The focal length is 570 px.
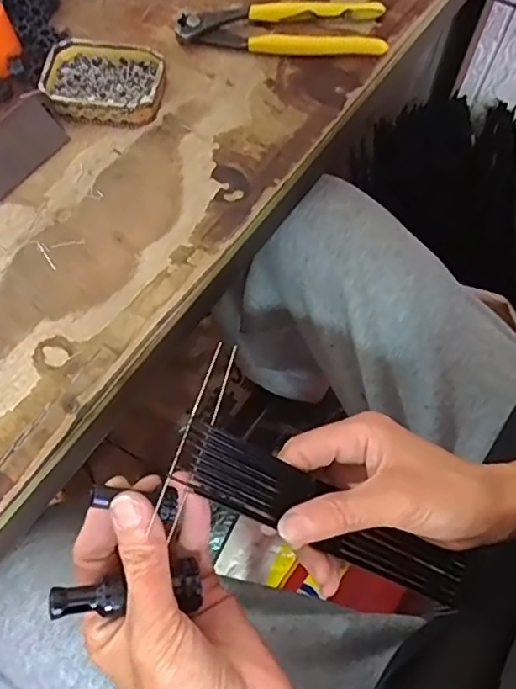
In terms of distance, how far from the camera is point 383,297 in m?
0.438

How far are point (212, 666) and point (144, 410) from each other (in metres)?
0.916

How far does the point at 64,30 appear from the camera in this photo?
18.11 inches

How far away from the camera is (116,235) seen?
0.395 meters

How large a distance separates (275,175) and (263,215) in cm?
3.2

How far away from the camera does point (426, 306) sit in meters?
0.437

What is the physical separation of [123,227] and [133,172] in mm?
46

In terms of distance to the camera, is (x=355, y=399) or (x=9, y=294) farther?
(x=355, y=399)

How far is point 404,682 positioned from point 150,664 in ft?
0.686

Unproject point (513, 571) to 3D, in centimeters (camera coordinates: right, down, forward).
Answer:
(15.0, 13.3, 33.0)

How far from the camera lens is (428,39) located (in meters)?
0.706

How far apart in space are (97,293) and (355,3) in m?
0.303

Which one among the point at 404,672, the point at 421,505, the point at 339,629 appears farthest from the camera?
the point at 339,629

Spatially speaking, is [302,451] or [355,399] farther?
[355,399]

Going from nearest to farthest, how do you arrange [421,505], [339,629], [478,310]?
[421,505] → [339,629] → [478,310]

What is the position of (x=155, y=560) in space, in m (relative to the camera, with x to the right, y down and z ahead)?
(-0.044, 0.093, 0.244)

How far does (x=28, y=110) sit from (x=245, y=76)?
0.164 m

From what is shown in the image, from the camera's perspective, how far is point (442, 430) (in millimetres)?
438

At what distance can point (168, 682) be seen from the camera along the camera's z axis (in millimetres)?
229

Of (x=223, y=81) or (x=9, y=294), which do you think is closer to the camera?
(x=9, y=294)

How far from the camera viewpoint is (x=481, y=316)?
18.02 inches

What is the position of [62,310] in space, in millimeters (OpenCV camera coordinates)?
(-129, -23, 374)

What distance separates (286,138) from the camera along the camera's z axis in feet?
1.363
